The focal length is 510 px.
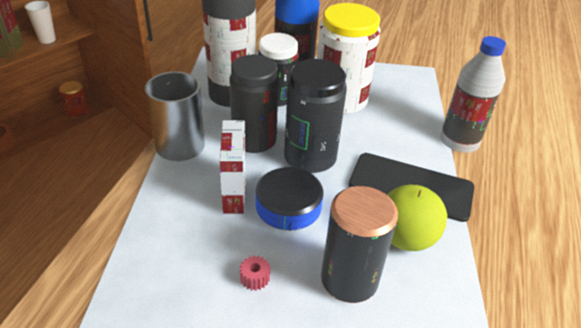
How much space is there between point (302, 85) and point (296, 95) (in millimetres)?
19

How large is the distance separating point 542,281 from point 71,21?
161.1 cm

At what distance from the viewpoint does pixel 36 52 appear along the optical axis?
154.5 cm

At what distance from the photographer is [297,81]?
624mm

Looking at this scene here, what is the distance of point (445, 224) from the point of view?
59.0cm

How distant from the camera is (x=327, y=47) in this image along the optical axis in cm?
74.5

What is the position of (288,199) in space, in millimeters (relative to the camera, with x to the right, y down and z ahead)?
(-3, 43, 626)

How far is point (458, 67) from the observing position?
3.090 ft

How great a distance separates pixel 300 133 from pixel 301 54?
20.8 cm

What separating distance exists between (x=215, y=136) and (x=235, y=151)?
17.1cm

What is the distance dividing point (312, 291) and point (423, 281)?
129 mm

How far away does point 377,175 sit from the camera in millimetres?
704

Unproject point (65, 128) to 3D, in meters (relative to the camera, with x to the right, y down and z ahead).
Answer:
(-0.768, -0.121, 1.756)

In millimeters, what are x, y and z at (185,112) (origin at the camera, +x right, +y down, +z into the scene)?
(-136, -67, 667)

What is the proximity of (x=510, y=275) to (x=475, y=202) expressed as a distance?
0.381 ft

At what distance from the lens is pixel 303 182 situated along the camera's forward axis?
64.9cm

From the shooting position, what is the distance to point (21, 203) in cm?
150.8

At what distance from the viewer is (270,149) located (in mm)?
745
